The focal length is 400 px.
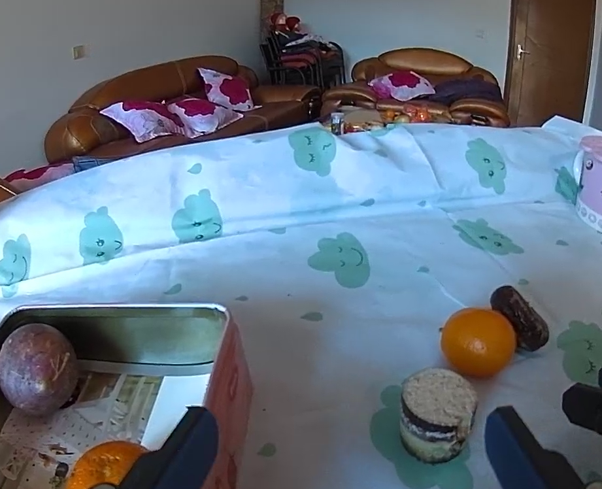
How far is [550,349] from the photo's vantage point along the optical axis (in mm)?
195

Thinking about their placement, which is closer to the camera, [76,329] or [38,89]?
[76,329]

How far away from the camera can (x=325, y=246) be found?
0.314 metres

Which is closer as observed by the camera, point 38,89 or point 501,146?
point 501,146

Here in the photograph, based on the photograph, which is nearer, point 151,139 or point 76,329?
point 76,329

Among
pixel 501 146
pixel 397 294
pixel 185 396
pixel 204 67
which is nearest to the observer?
pixel 185 396

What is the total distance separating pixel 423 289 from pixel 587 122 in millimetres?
4327

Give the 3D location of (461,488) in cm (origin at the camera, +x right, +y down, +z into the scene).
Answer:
(6.5, 10.0, 13.3)

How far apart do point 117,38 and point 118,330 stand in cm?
296.8

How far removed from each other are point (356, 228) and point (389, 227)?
2.8 centimetres

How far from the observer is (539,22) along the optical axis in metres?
3.020

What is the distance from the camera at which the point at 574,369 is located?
0.586 feet

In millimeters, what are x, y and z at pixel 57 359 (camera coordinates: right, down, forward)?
(-127, 52, 171)

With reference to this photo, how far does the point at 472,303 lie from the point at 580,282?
0.338ft

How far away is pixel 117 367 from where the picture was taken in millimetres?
210

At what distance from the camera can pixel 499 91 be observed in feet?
9.954

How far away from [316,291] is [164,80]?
9.298 ft

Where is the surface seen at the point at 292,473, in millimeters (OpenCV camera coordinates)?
(-6, 96, 149)

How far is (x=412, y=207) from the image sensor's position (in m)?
0.358

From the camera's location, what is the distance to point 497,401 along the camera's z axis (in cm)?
17.0

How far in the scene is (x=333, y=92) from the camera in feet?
10.649

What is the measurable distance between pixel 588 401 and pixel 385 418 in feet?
0.309

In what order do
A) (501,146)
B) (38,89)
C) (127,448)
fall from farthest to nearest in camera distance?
(38,89)
(501,146)
(127,448)
